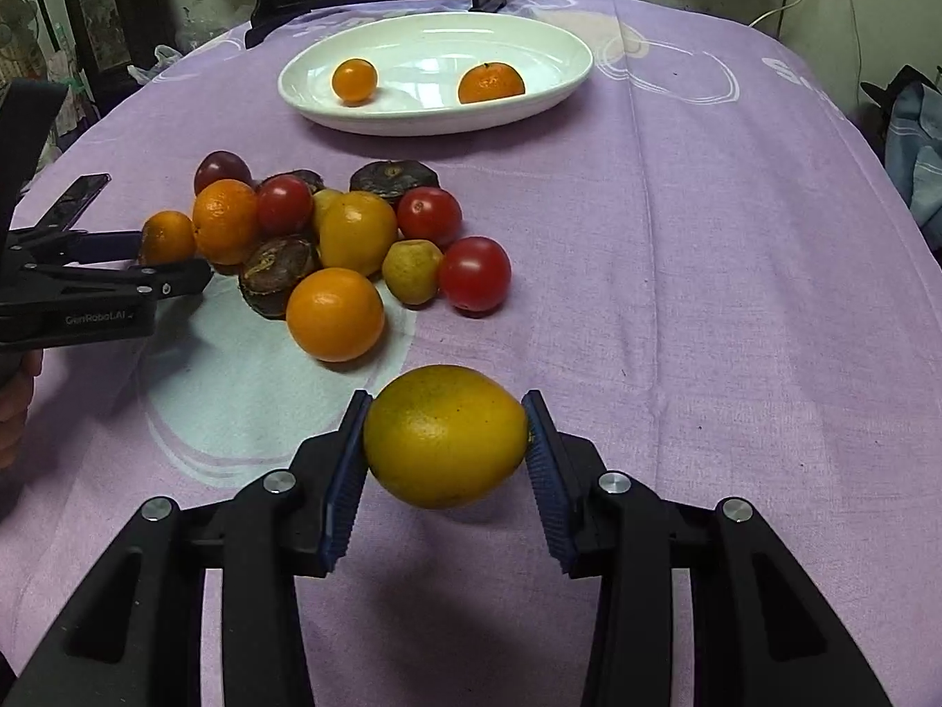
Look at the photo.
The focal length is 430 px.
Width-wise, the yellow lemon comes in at 36 millimeters.
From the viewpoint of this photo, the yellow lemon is 90 millimeters away.
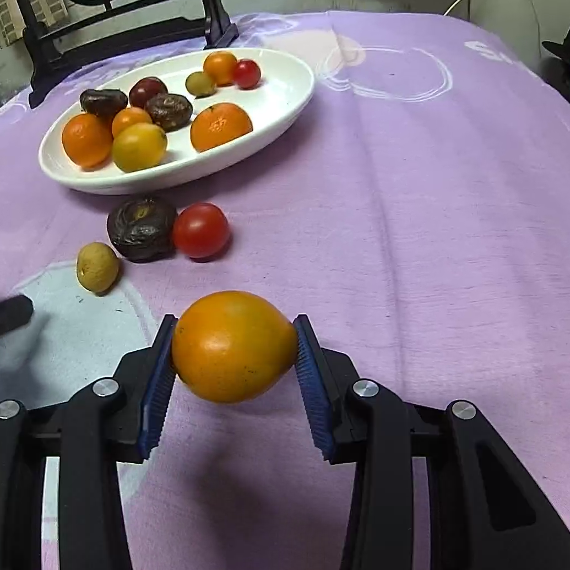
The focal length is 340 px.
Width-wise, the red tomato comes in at 32 millimeters.
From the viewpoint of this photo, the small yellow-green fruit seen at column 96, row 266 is 174 millimeters away.
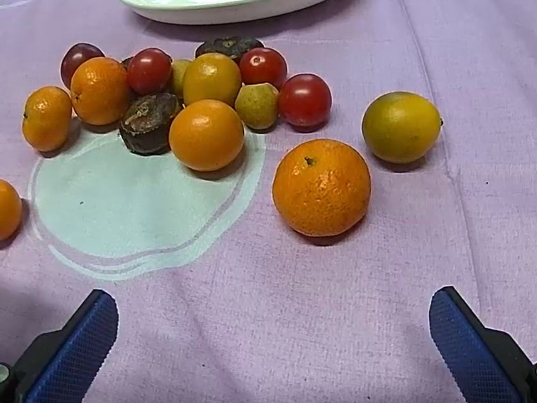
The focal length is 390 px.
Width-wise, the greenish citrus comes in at 39 millimeters.
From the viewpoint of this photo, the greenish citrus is 178 millimeters away.
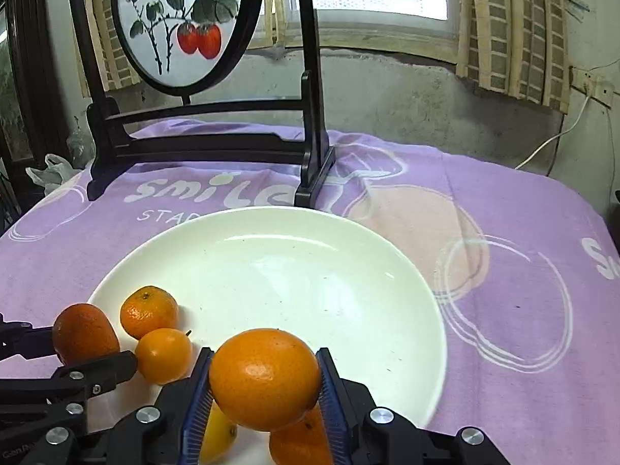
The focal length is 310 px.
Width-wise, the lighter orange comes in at 36 millimeters.
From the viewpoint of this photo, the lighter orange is 91 millimeters away.
